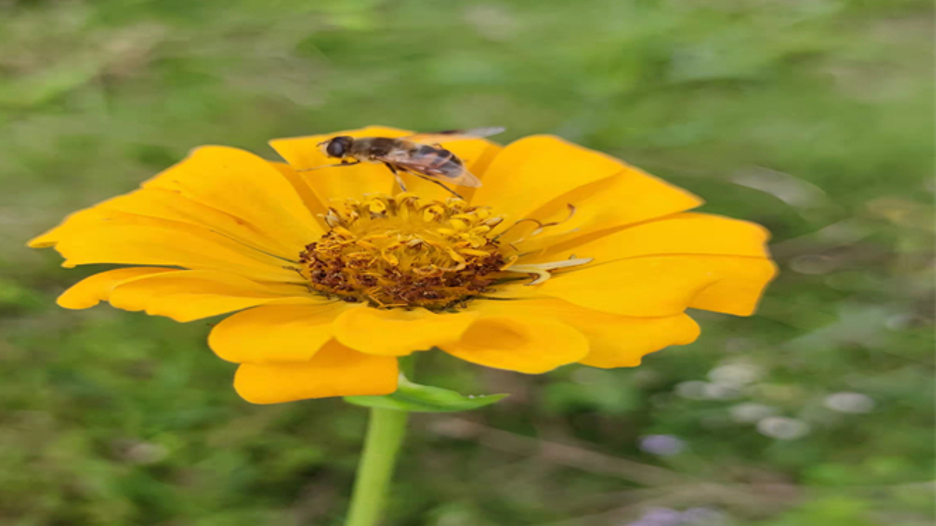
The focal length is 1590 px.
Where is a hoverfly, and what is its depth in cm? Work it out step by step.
Pixel: (407, 156)
Endpoints: (318, 146), (504, 130)
Size in the image = √((504 - 318)² + (146 - 130)²) = 187 px
Actual size ≈ 1.6 cm
Depth = focal length · actual size / size in the image = 1590 · 1.6 / 187 = 13.6 cm
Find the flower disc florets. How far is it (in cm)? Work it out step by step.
Pixel: (405, 253)
Endpoints: (300, 256), (509, 250)
Size in the image = √((509 - 300)² + (256 - 250)²) = 209 px
Actual size ≈ 1.7 cm
Depth = focal length · actual size / size in the image = 1590 · 1.7 / 209 = 12.9 cm
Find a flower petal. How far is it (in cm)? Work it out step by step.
Pixel: (154, 246)
Endpoints: (33, 241), (296, 275)
Size in the image = √((296 - 33)² + (275 - 241)²) = 265 px
Actual size ≈ 2.1 cm
Depth = focal length · actual size / size in the image = 1590 · 2.1 / 265 = 12.6 cm
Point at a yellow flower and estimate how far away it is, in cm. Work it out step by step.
Pixel: (414, 263)
Endpoints: (36, 241), (771, 263)
Size in the image = √((771 - 36)² + (263 - 241)²) = 735 px
Actual size ≈ 5.9 cm
Depth = focal length · actual size / size in the image = 1590 · 5.9 / 735 = 12.8 cm
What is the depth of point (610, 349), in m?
0.115
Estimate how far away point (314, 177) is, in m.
0.146
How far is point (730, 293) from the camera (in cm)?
12.1
